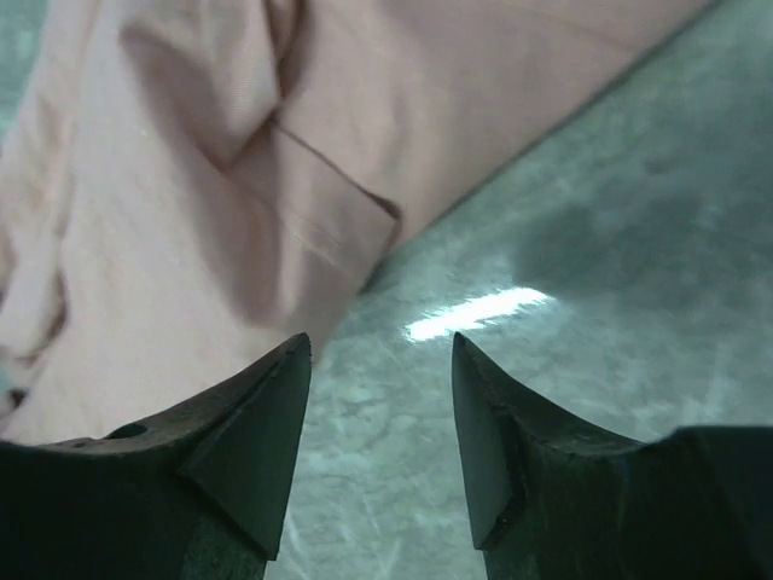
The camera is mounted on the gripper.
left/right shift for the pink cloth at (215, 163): 5.7cm left.
